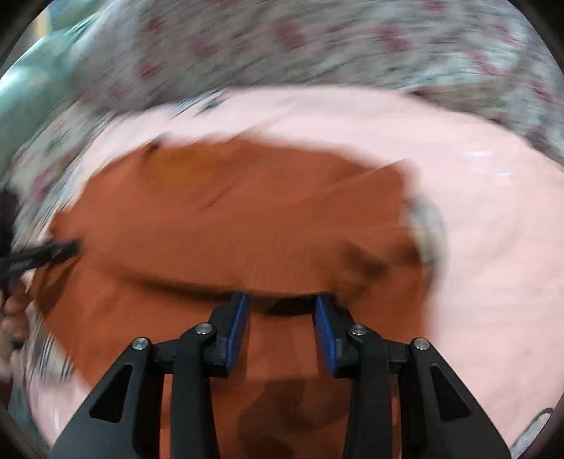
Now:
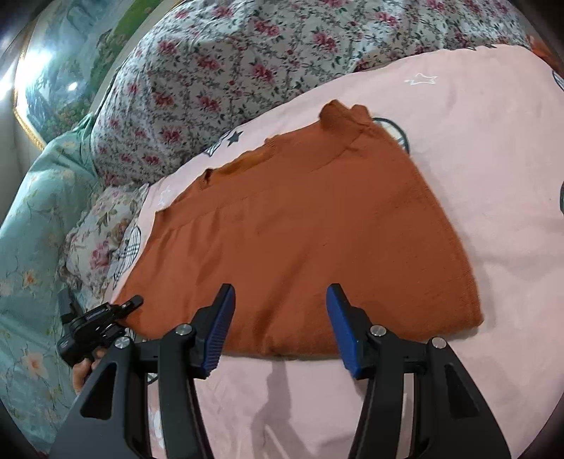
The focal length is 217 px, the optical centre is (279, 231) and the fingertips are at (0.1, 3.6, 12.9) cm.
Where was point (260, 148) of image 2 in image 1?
[223, 144]
